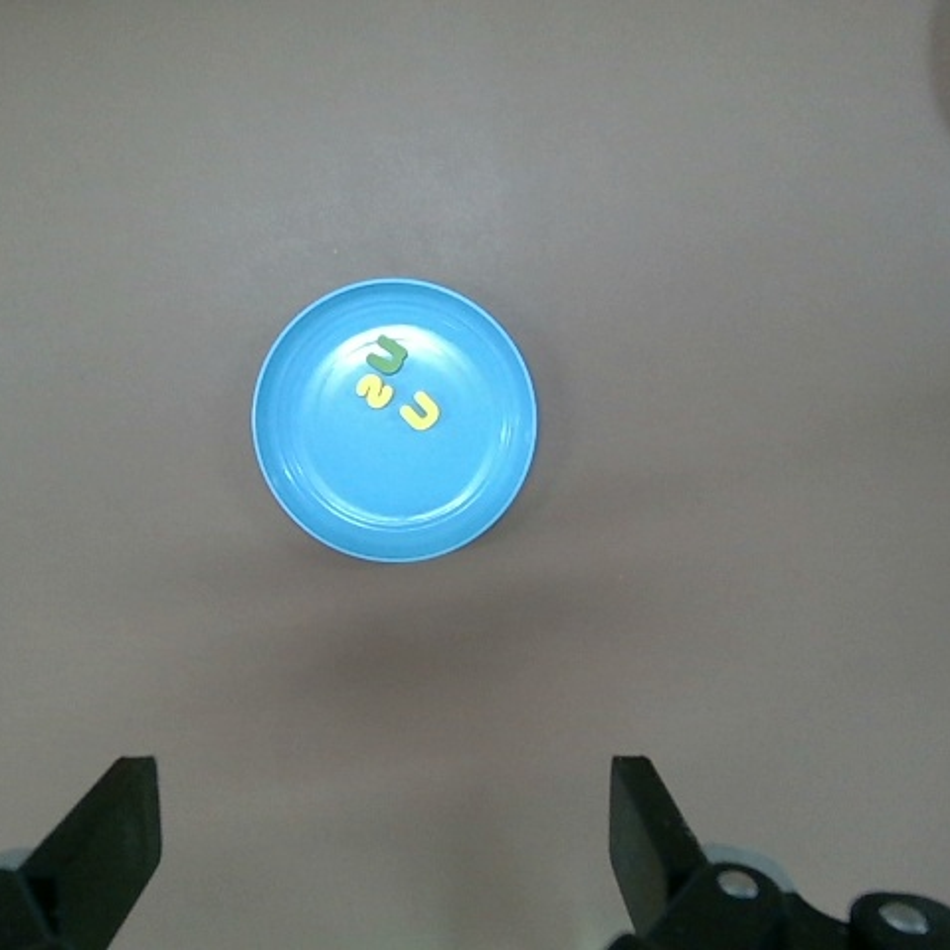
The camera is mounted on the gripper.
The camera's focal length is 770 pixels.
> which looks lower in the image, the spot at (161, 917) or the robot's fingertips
The spot at (161, 917).
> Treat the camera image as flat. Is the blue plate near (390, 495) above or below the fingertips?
Above.
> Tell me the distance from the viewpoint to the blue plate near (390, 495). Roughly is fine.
56 centimetres.
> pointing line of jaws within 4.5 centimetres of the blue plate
Yes.
